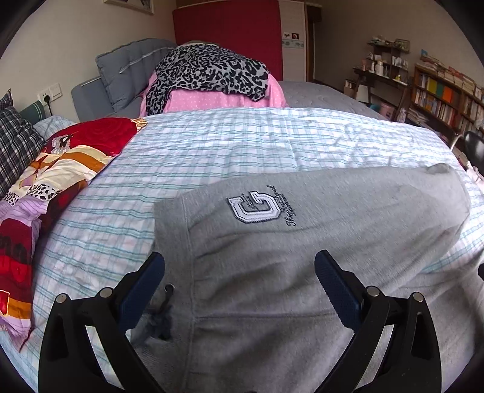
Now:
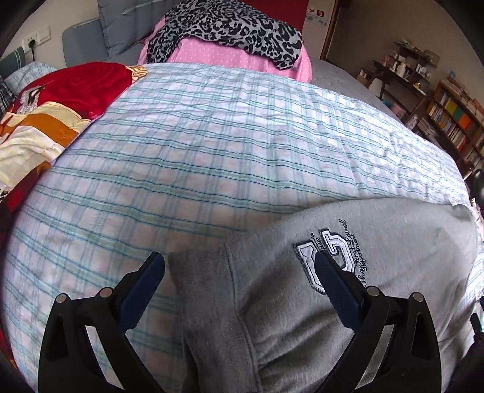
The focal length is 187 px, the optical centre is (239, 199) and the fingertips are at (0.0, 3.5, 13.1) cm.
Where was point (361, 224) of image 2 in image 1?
[291, 187]
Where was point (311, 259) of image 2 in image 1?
[237, 204]
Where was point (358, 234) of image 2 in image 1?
[287, 193]
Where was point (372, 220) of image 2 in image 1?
[303, 184]
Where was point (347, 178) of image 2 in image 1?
[287, 164]
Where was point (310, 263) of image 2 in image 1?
[236, 206]
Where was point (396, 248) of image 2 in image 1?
[333, 201]
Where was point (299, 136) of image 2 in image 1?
[251, 146]
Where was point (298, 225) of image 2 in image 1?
[231, 189]
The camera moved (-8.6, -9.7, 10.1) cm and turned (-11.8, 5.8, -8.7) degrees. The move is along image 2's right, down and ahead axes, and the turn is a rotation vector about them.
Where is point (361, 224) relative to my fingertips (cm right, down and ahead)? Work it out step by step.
Match in image 1: (291, 187)
Lens distortion: too large to triangulate
Depth by eye ≈ 18.6 cm
Right of the camera ≈ 14.5 cm
Down from the camera ≈ 2.9 cm
From the fingertips = (right, down, depth) - fingertips = (14.5, 2.9, 18.6) - (0.0, 3.5, 13.1) = (14.5, -0.6, 5.5) cm
Between the fingers? no
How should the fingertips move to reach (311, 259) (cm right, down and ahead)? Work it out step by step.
Match in image 1: (237, 204)
Lens distortion: small
With the camera's turn undone = (237, 204) rotated by (11.8, -5.8, 8.7) degrees = (220, 163)
Disparity in y = 163 - 259 = -96 px
Pixels from centre = 163 - 199 = -36 px
Depth = (focal length · move down - pixels from centre · move ahead) / disparity = (187 · (-9.7) - (-36) · 10.1) / (-96) = (-1813.9 - (-363.6)) / (-96) = -1450.3 / (-96) = 15.1 cm
Right of the camera ≈ 6.3 cm
Down from the camera ≈ 5.3 cm
From the fingertips = (right, down, depth) - fingertips = (6.3, 5.3, 15.1) - (0.0, 3.5, 13.1) = (6.3, 1.8, 2.0) cm
Between the fingers? no
